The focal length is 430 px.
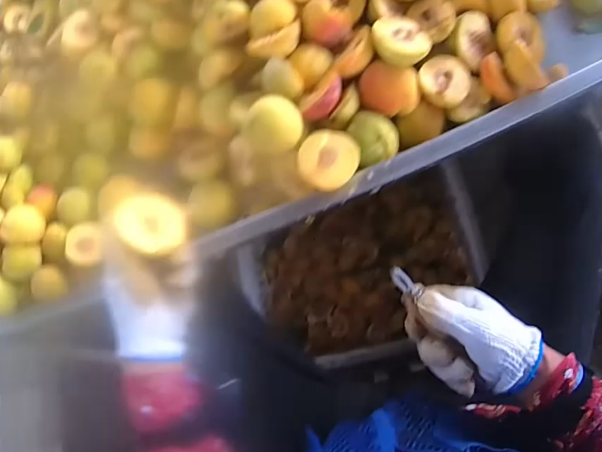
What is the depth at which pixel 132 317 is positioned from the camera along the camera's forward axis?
35.2cm

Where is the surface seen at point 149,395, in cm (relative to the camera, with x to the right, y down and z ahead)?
(-13.1, 15.7, 35.6)

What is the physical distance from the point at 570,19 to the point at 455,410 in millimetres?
505

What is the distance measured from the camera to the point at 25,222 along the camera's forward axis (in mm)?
516

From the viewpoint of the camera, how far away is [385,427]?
1.132 ft

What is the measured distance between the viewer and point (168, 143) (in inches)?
21.56

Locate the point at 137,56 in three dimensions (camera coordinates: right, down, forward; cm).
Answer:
(-21.4, -23.3, 52.4)

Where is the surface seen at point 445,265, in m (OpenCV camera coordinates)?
(0.223, 0.059, 0.633)

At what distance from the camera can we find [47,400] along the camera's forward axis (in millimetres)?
823

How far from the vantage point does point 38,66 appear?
61.1 centimetres

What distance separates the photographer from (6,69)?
655 mm

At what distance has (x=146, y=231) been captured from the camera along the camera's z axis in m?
0.366

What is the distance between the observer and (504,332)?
1.100 feet
